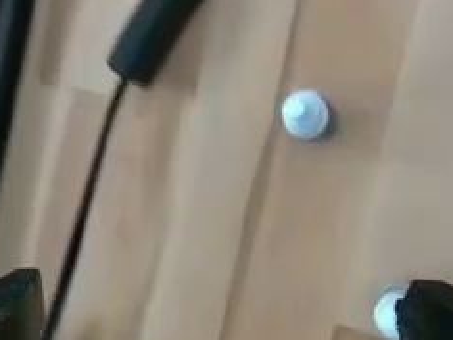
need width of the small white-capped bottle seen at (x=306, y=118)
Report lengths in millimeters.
about 22 mm

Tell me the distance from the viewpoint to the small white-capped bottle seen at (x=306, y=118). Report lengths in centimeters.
about 24.9 cm

